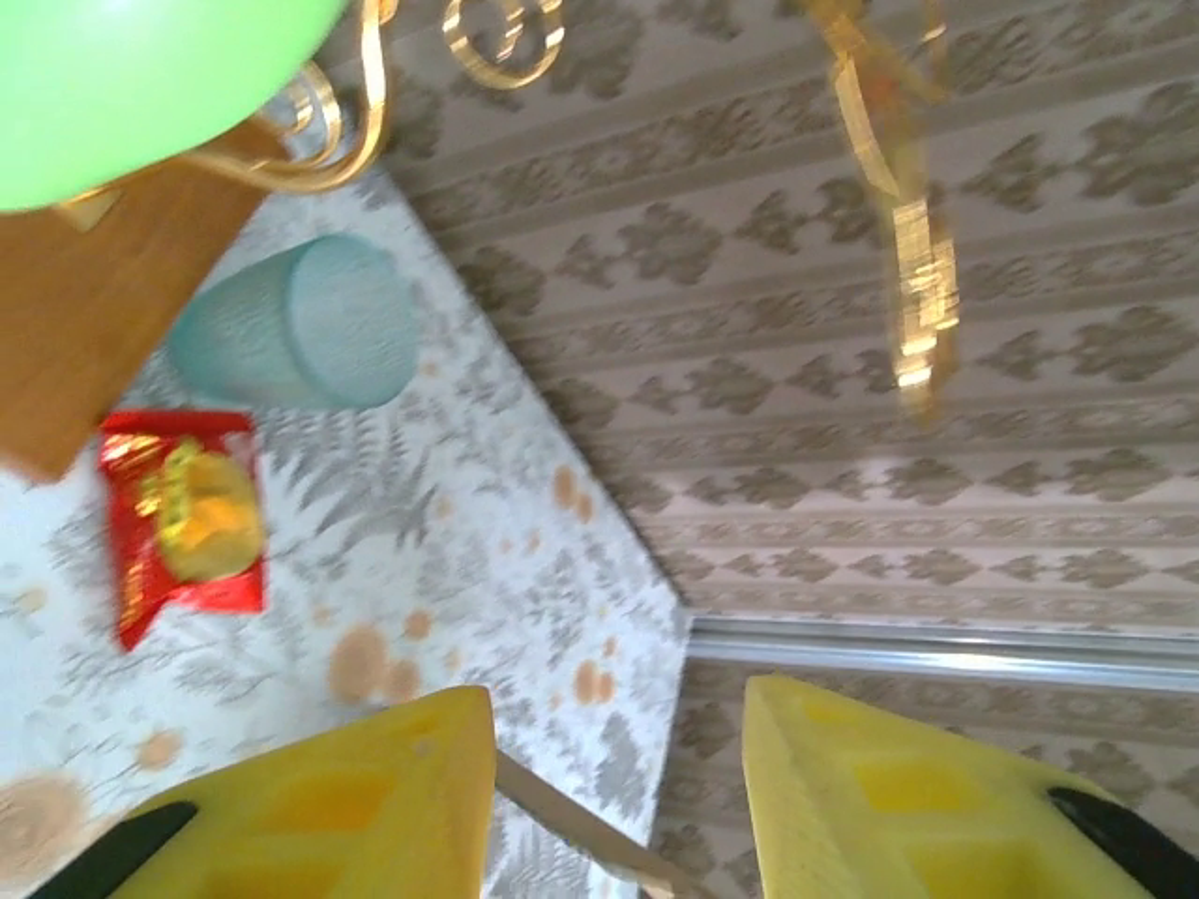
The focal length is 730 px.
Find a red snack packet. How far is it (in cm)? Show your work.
Position in the image: (184, 523)
Endpoints: (172, 411), (193, 607)
Apparent span = √((193 - 172)² + (607 - 411)²) = 197 px
Real span ≈ 9.0 cm
Distance from the camera = focal length × real span / apparent span = 730 × 9.0 / 197 = 33.4 cm
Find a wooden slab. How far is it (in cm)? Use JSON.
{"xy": [88, 300], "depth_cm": 29.6}
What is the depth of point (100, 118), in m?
0.117
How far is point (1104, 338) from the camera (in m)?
0.467
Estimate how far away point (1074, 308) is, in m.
0.456
